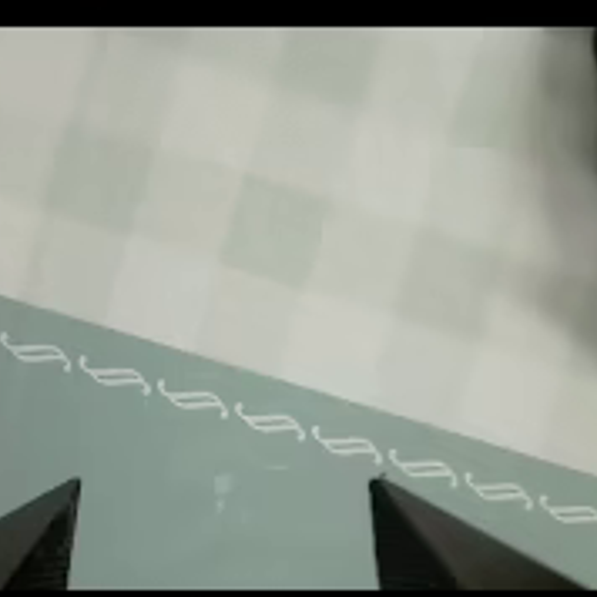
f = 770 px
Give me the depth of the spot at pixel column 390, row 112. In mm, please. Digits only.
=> 343
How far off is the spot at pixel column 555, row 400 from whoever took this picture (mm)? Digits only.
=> 353
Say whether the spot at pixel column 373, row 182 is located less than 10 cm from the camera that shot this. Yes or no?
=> No.
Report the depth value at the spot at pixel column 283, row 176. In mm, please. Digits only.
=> 337
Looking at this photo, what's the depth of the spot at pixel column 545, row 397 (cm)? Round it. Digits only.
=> 35
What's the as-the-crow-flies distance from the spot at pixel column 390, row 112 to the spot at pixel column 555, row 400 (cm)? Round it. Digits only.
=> 15
